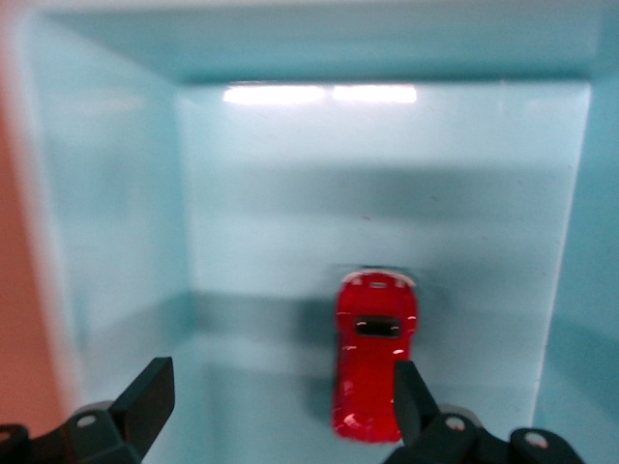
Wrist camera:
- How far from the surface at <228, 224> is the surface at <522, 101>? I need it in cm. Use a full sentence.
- The 3D distance between the surface at <522, 101> and the surface at <228, 224> comes to 17.8 centimetres.
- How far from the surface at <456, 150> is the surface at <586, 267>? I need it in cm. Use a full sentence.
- The 3D distance between the surface at <586, 267> and the surface at <456, 150> comes to 9.1 centimetres.
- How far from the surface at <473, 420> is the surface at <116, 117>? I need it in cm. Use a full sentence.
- The 3D distance between the surface at <116, 117> and the surface at <473, 420> comes to 18.1 centimetres.
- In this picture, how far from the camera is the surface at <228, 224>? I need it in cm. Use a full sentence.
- The distance from the camera to the surface at <228, 224> comes out to 23.1 centimetres.
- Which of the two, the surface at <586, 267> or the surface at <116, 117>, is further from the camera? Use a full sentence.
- Comparing the surface at <586, 267> with the surface at <116, 117>, the object at greater depth is the surface at <586, 267>.
